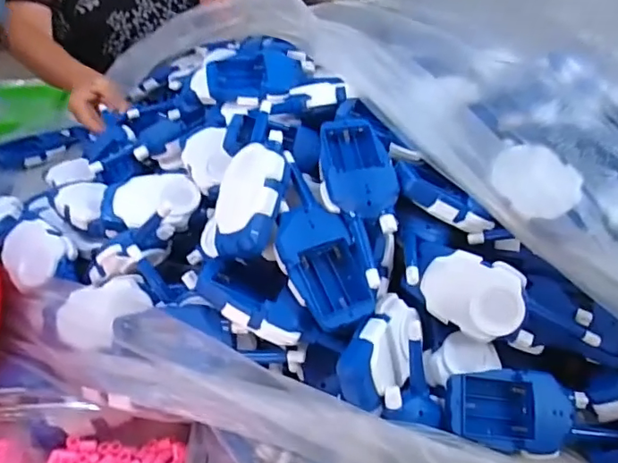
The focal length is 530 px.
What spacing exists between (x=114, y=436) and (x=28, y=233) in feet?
0.775

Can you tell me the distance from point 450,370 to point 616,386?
145 mm

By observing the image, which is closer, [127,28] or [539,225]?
[539,225]

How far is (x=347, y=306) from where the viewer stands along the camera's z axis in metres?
0.435

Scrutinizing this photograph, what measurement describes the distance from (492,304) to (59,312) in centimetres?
39.7

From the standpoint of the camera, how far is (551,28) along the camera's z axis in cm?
65.7

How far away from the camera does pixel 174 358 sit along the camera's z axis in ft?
1.474

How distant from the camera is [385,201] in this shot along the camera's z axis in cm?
45.8

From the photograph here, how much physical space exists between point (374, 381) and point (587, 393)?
7.92 inches

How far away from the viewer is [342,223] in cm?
45.8

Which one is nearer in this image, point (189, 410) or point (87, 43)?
point (189, 410)

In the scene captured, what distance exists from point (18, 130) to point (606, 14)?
2.951 feet

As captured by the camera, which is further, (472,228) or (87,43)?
(87,43)

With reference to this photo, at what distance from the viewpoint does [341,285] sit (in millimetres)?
448

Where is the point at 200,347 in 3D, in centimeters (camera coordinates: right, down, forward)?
(-9.0, 9.6, 44.6)

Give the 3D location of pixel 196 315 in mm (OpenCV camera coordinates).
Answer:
(-96, 71, 457)

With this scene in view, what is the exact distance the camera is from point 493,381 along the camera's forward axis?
0.446 metres

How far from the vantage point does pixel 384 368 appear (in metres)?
0.416

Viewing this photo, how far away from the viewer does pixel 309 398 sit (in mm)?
409

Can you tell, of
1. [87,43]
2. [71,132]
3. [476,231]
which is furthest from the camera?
[87,43]

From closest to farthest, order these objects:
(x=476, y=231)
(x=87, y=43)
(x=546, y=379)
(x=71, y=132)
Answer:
(x=546, y=379) < (x=476, y=231) < (x=71, y=132) < (x=87, y=43)

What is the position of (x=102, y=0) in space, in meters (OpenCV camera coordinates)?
(-0.413, -0.464, 1.088)

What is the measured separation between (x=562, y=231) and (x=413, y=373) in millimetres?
173
